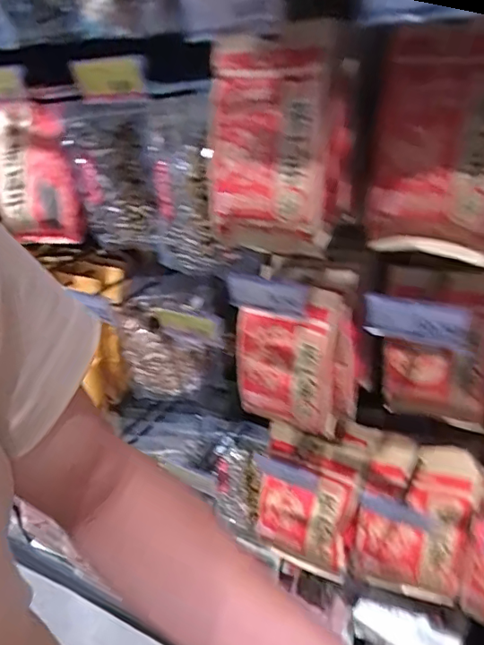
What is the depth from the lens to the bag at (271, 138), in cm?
54.0
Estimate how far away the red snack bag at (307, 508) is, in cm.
87.3
